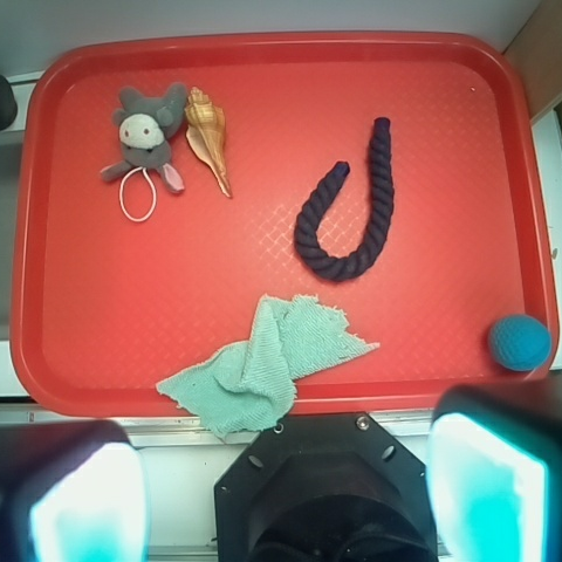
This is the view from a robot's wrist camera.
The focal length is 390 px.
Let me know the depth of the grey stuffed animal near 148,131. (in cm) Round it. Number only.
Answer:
27
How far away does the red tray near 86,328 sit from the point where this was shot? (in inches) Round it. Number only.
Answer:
11
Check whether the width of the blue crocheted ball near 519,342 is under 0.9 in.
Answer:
No.
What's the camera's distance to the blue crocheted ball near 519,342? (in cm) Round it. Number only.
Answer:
27
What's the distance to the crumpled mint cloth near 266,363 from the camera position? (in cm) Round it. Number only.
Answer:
27
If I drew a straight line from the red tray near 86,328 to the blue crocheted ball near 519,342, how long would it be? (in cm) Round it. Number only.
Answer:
32
